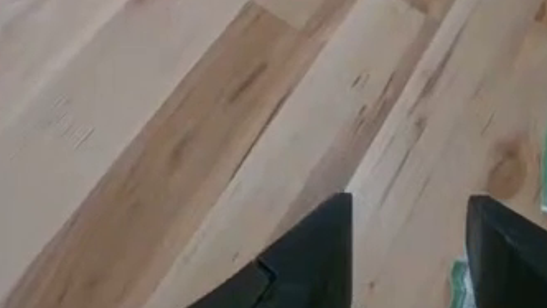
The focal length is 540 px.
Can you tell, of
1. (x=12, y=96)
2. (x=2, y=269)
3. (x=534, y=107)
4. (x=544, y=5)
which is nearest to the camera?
(x=2, y=269)

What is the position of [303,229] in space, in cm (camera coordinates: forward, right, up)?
(8.7, 0.5, -1.2)

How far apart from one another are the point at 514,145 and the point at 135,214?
17.8 cm

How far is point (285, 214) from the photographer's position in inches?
9.10

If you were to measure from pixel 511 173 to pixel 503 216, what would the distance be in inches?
6.98

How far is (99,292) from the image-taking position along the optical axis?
0.216m

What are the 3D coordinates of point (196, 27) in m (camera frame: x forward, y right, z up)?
(0.256, -0.035, 0.060)

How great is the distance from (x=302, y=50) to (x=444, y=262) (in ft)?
0.391

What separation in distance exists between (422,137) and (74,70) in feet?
0.518

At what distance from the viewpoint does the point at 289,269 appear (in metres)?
0.072

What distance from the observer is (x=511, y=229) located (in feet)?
0.269

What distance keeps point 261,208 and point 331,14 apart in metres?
0.106

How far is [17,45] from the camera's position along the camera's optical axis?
24.5 centimetres

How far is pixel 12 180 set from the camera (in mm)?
227

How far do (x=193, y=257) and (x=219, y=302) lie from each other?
0.161 metres

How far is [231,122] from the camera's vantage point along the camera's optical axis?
0.796ft

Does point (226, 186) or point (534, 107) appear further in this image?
point (534, 107)

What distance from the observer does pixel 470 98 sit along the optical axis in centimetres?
25.8

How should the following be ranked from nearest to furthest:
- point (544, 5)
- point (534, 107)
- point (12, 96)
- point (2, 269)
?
point (2, 269) → point (12, 96) → point (534, 107) → point (544, 5)

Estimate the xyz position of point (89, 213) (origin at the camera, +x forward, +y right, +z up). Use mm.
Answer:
(225, -71, -23)

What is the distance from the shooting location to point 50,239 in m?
0.221

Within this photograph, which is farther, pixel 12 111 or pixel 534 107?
pixel 534 107

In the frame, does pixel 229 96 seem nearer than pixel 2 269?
No
